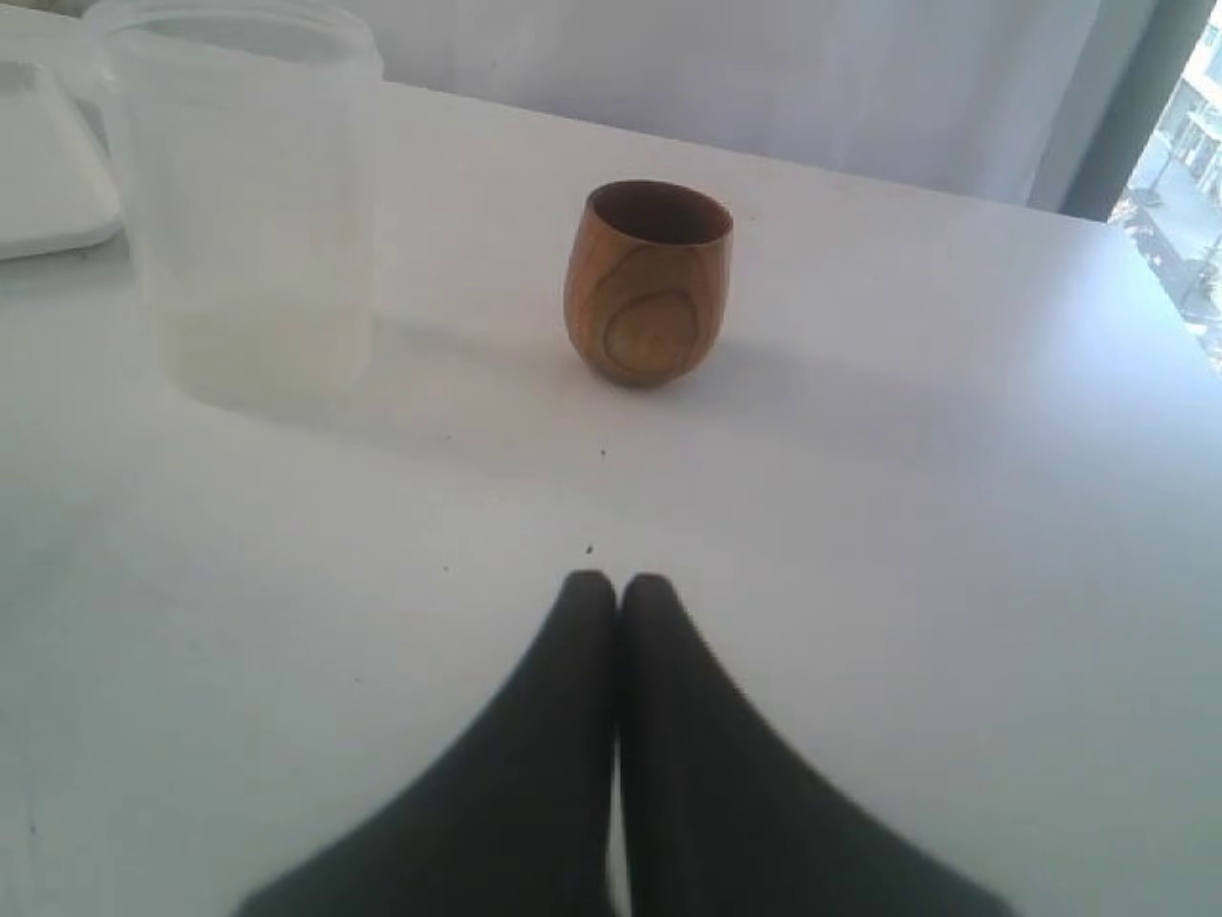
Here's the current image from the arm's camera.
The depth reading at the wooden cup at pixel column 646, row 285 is 15 inches.
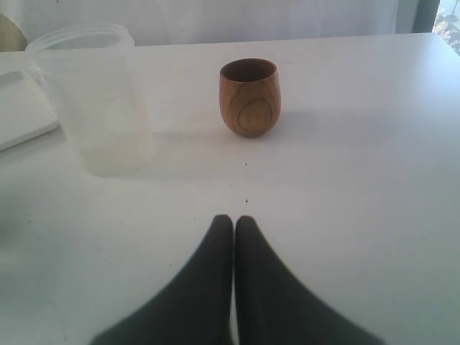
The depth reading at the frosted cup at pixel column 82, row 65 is 13 inches.
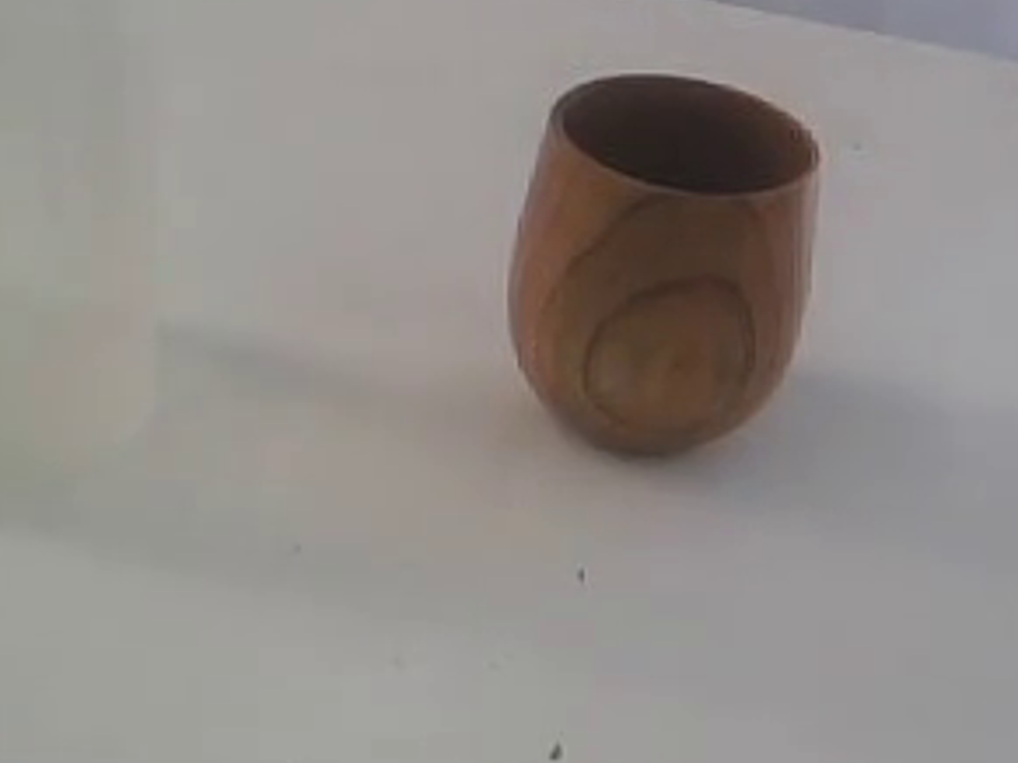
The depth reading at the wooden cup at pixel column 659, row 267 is 15 inches.
